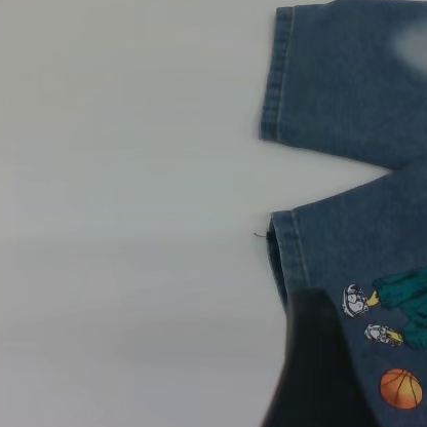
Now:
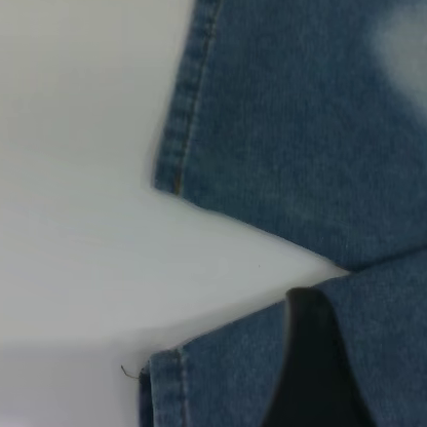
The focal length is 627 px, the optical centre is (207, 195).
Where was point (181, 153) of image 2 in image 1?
[275, 116]
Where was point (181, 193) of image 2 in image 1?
[278, 136]
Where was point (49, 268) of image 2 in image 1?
[200, 181]
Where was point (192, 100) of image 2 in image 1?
[278, 90]
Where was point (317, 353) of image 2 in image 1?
on the gripper
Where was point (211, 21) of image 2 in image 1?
[285, 51]
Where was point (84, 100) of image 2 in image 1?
[210, 96]
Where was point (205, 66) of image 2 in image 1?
[284, 71]
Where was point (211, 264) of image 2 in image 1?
[304, 173]
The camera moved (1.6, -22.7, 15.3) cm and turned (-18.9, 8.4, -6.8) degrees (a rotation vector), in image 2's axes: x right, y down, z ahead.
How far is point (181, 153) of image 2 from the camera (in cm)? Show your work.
In image 1: (275, 116)
Lens distortion: small
Without the rotation = (275, 116) rotated by (18.9, -8.4, 6.8) degrees = (207, -106)
Disparity in y = -106 − 153 = -259 px
Pixels from centre = -106 − 195 = -301 px
Depth = (focal length × move down − pixels from centre × move ahead) ÷ disparity = (627 × (-22.7) − (-301) × 15.3) ÷ (-259) = (-14232.9 − (-4605.3)) ÷ (-259) = -9627.6 ÷ (-259) = 37.2 cm
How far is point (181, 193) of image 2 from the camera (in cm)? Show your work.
In image 1: (278, 136)
Lens distortion: small
Without the rotation = (278, 136) rotated by (18.9, -8.4, 6.8) degrees = (207, -82)
Disparity in y = -82 − 193 = -275 px
Pixels from centre = -82 − 195 = -277 px
Depth = (focal length × move down − pixels from centre × move ahead) ÷ disparity = (627 × (-22.7) − (-277) × 15.3) ÷ (-275) = (-14232.9 − (-4238.1)) ÷ (-275) = -9994.8 ÷ (-275) = 36.3 cm
